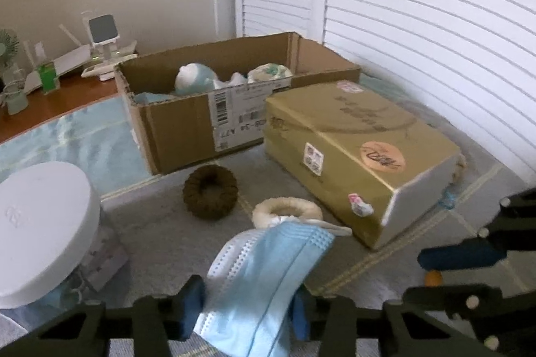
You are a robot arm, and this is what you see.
Would the dark brown scrunchie at (208, 206) go between two walls 17 mm apart?
1. Yes
2. No
=> 2
What's the length of the vector from the white lid at (30, 231) to the dark brown scrunchie at (208, 206)?
1. 205 mm
2. 347 mm
3. 587 mm
4. 121 mm
=> 4
